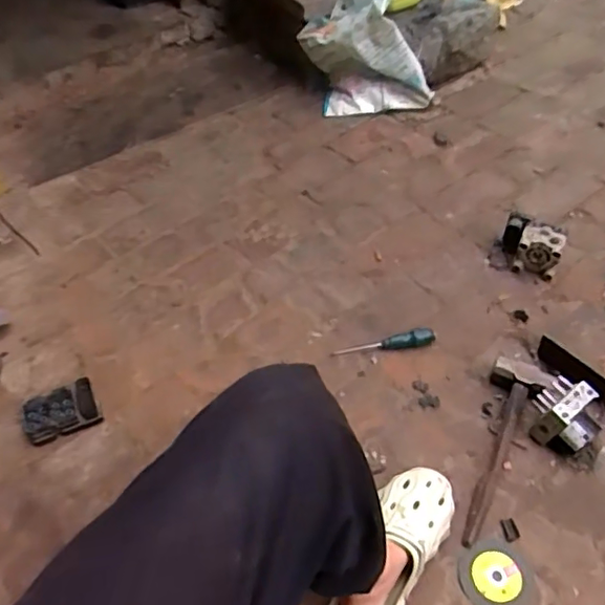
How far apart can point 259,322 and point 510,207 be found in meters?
0.607

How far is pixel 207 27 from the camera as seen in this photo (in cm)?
187.3

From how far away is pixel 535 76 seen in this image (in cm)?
170.7

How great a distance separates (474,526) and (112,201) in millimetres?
1106

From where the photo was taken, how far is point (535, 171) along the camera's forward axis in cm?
138.9

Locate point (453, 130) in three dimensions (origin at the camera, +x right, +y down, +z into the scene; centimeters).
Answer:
(38.9, -44.3, 155.1)

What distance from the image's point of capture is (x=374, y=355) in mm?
1109

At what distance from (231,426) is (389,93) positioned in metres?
1.324

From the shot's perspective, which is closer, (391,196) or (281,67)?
(391,196)

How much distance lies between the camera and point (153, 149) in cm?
160.1

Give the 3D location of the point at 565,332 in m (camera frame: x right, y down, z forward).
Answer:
(0.461, 0.053, 1.053)

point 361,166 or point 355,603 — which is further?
point 361,166

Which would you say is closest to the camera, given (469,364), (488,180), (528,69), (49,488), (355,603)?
(355,603)

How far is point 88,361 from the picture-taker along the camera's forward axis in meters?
1.142

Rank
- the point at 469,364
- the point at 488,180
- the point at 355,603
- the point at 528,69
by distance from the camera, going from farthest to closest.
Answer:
the point at 528,69 > the point at 488,180 > the point at 469,364 > the point at 355,603

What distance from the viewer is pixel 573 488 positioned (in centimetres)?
91.0

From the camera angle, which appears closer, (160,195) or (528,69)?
(160,195)

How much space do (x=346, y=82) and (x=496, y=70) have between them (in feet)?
1.518

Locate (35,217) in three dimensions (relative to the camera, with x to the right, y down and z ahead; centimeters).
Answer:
(-65.8, -20.9, 148.1)

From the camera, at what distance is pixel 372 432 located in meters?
1.010

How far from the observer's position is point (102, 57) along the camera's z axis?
1.799 m

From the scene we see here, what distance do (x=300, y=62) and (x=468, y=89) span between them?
488 millimetres

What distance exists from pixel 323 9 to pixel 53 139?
79.7 centimetres
